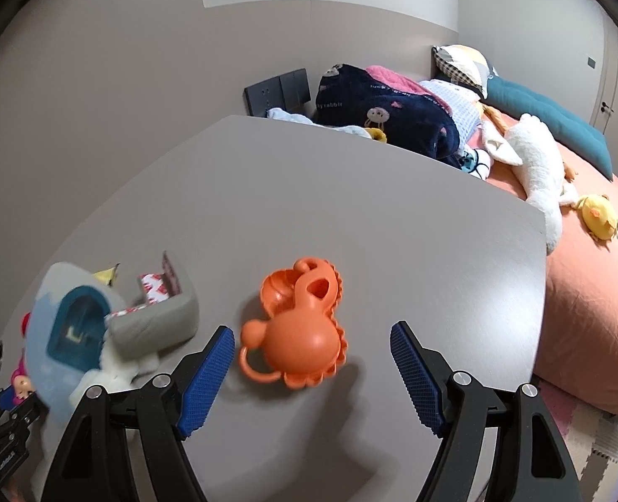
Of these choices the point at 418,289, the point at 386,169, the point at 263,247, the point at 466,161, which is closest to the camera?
the point at 418,289

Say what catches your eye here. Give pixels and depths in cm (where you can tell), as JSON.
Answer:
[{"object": "white goose plush", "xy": [538, 165]}, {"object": "bed", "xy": [584, 294]}, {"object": "orange plastic toy", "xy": [304, 336], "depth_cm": 11.4}, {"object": "grey carton", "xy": [162, 324], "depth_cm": 11.8}]

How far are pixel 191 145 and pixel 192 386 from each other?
36.2 centimetres

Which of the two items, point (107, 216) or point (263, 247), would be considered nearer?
point (263, 247)

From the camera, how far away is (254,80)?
1.293ft

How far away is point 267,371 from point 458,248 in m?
0.15

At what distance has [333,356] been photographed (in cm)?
11.4

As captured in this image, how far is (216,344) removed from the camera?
9.4 cm

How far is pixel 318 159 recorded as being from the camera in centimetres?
25.8

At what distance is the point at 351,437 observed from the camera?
0.336 feet

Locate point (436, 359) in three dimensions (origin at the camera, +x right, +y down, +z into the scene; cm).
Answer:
(4.7, 4.0, 8.0)

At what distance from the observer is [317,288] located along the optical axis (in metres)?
0.14

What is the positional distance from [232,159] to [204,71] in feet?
0.65

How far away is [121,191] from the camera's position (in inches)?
11.32

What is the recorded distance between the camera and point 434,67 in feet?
3.75

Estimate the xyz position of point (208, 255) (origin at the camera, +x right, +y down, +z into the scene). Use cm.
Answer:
(-7.9, 0.3, 18.9)

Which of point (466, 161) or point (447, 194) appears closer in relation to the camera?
point (447, 194)
